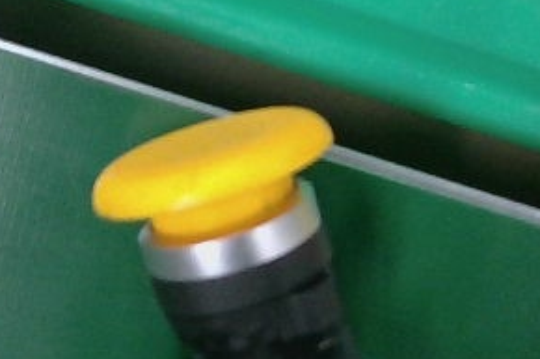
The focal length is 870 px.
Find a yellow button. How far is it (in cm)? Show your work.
Pixel: (209, 179)
Endpoints: (102, 215), (332, 139)
Apparent size = sqrt((332 - 102)**2 + (215 - 139)**2) = 242 px
True size ~ 3.8 cm
Distance = focal length * true size / apparent size = 870 * 3.8 / 242 = 13.7 cm
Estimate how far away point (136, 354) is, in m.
0.158
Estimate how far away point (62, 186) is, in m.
0.157
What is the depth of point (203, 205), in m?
0.128
